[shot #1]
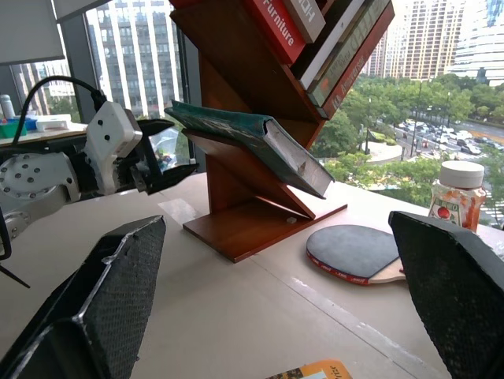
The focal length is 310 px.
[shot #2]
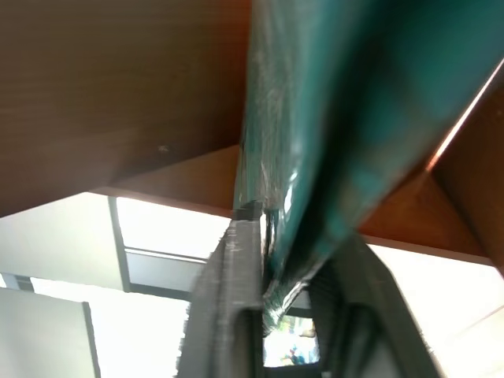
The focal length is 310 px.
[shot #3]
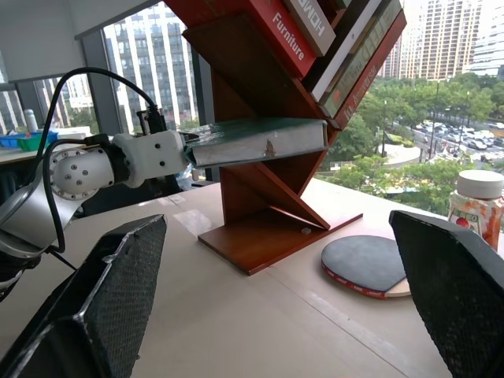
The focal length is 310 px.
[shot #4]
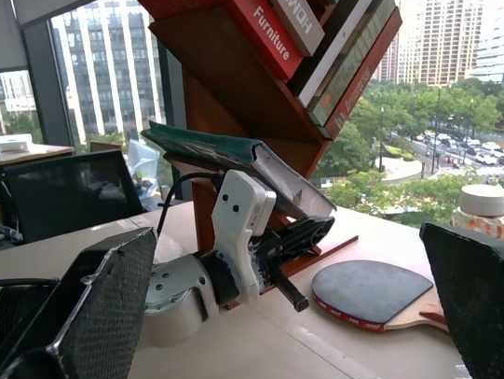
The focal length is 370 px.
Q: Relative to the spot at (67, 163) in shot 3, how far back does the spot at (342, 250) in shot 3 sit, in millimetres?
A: 155 millimetres
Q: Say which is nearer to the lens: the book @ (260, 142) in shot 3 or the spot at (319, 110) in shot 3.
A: the book @ (260, 142) in shot 3
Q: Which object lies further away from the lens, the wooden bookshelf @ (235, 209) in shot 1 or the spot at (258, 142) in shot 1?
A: the wooden bookshelf @ (235, 209) in shot 1
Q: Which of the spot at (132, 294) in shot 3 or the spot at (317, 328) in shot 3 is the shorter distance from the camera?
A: the spot at (132, 294) in shot 3
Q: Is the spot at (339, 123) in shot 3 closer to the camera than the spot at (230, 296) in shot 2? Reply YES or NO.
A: NO
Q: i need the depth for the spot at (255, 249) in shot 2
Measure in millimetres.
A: 68 millimetres
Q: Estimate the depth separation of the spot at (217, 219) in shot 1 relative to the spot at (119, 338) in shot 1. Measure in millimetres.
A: 477 millimetres
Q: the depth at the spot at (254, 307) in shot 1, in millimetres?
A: 354 millimetres
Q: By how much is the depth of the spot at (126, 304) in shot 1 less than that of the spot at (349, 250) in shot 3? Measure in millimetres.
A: 380 millimetres
